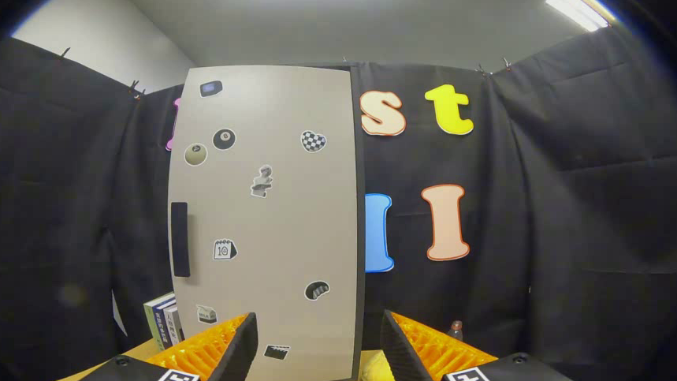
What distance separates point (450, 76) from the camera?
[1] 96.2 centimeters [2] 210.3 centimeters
[1] 96.2 centimeters
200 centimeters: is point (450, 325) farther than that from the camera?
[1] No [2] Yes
[1] No
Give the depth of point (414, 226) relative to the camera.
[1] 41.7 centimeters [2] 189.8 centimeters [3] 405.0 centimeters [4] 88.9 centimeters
[4] 88.9 centimeters
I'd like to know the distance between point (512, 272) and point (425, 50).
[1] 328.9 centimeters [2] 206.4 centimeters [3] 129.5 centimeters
[2] 206.4 centimeters
